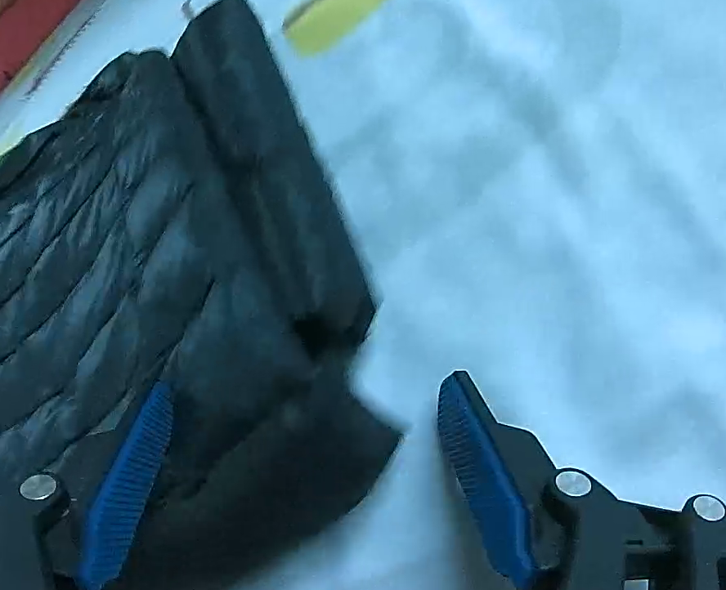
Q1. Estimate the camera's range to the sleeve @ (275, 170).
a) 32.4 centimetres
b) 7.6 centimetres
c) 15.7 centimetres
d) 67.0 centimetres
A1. c

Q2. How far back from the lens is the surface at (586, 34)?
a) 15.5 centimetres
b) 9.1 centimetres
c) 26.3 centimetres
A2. a

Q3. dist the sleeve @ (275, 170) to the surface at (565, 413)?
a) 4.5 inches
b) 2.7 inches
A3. a

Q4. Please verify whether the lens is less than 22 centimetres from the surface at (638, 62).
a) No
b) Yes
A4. b

